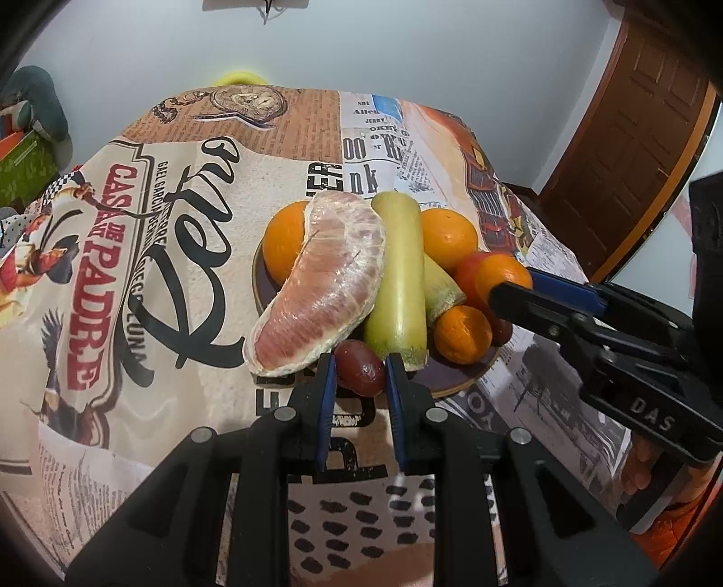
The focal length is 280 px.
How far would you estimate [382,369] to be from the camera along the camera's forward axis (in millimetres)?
120

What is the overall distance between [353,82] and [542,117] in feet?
4.328

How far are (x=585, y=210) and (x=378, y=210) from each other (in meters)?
2.081

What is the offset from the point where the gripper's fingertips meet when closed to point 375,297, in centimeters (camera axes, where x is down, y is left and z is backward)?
(-3.2, -0.7, -1.0)

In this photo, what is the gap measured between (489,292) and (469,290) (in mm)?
57

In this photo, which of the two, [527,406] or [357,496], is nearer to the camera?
[357,496]

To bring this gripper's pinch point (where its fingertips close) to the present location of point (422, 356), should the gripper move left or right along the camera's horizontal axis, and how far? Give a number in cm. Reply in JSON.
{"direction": "right", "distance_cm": 3.2}

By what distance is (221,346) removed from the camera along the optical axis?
0.499ft

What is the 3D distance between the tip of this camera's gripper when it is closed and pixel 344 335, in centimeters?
1.6

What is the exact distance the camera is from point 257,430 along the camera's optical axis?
69 millimetres

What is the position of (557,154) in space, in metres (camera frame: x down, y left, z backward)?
(-1.036, -1.483, -1.520)

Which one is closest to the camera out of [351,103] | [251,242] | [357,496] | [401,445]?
[401,445]

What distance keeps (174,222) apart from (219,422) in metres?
0.159

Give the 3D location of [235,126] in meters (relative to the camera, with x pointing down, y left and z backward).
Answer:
(-0.212, 0.163, -0.285)

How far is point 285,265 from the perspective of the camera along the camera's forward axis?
15.5 cm

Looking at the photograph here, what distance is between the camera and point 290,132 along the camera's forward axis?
0.336 m

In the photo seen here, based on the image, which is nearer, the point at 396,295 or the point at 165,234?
the point at 396,295

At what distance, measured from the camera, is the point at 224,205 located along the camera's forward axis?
23.0cm

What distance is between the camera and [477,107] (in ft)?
3.922

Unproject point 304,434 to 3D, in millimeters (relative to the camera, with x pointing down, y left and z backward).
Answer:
(42, 17, -73)

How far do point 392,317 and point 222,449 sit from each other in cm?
10.3

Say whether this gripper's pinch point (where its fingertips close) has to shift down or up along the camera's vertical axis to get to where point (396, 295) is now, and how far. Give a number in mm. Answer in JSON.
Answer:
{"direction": "up", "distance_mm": 32}

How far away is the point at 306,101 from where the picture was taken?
15.27 inches

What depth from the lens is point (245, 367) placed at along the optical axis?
0.148 m

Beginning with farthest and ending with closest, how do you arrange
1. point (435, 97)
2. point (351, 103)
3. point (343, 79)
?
point (435, 97) > point (343, 79) > point (351, 103)

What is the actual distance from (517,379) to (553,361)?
0.196ft
